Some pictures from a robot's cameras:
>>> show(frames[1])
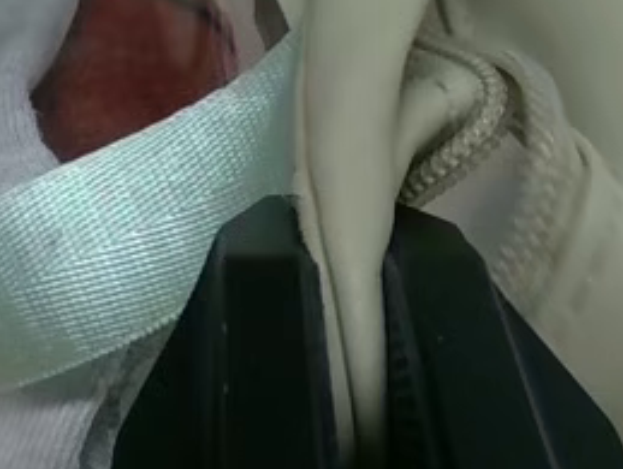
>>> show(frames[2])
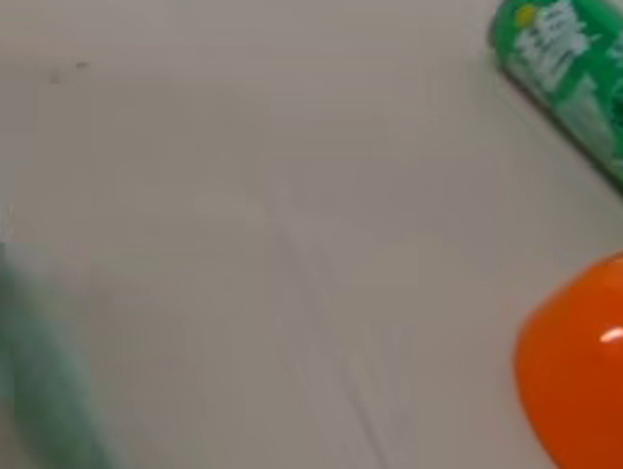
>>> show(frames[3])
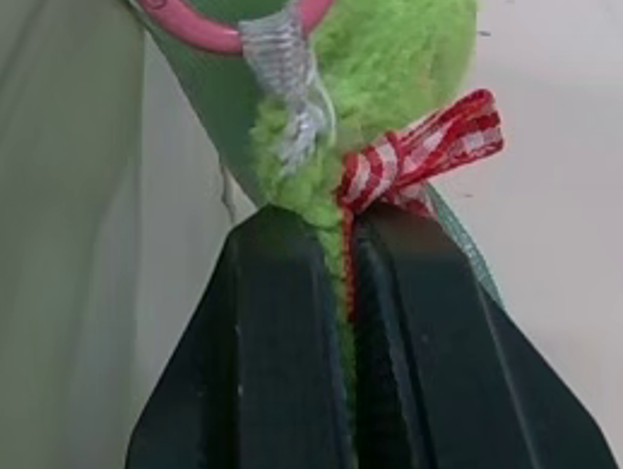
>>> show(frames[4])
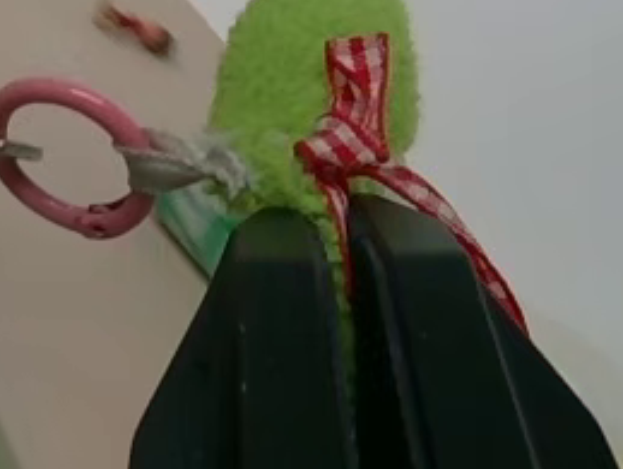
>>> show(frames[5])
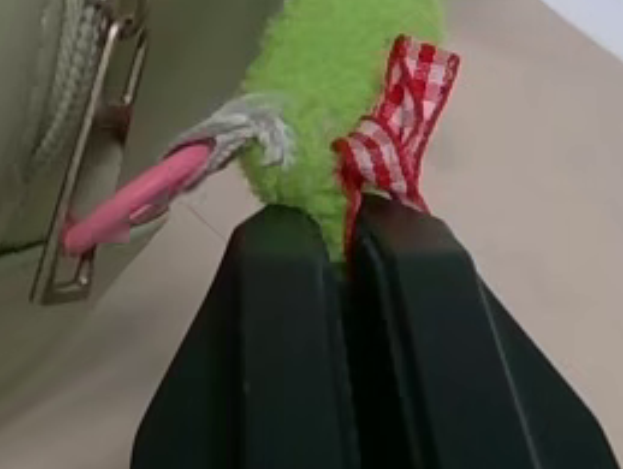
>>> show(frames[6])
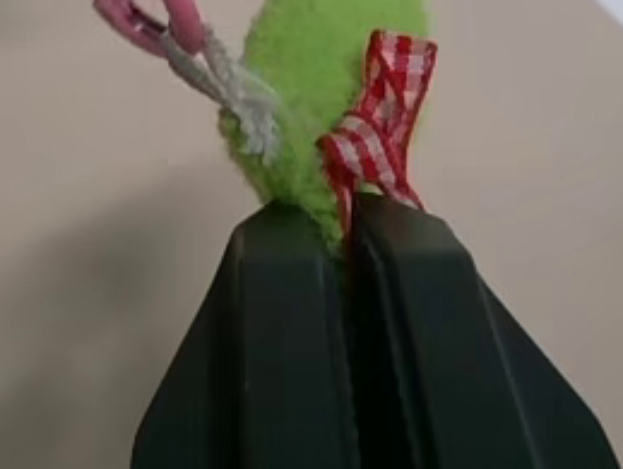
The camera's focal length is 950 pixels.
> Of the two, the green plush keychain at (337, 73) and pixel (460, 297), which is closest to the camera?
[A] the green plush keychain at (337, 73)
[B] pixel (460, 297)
B
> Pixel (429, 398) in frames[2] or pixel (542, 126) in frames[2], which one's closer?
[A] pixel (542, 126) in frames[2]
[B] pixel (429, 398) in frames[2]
B
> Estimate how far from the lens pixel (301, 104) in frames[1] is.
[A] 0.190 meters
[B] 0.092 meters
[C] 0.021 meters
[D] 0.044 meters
B
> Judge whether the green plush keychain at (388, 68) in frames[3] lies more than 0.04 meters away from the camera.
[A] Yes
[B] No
A
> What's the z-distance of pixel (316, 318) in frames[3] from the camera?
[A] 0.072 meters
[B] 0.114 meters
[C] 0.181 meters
A
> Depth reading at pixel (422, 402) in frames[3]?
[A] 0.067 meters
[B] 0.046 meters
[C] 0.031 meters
A
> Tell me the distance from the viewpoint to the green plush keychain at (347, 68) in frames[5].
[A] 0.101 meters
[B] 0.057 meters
A
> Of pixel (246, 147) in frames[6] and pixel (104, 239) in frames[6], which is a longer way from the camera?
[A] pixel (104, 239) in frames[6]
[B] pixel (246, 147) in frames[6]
A
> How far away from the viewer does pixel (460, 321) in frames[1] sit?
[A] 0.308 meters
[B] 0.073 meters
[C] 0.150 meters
B
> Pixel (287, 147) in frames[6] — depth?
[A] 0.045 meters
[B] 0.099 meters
B
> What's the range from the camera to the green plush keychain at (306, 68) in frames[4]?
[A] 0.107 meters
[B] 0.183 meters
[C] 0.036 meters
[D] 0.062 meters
A
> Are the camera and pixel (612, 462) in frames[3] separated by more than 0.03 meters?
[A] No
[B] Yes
B
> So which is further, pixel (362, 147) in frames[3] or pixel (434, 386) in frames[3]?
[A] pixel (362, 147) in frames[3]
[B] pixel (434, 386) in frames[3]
A
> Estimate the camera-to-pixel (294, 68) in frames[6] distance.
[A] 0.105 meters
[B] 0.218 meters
A
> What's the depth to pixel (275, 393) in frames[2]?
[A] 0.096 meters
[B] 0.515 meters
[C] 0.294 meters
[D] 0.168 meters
C
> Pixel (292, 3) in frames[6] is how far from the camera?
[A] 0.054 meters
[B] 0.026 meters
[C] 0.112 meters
C
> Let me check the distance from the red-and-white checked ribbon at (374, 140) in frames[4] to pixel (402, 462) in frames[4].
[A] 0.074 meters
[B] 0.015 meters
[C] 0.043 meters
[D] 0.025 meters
C
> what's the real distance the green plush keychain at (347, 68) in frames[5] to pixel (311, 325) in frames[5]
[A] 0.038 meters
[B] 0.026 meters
A
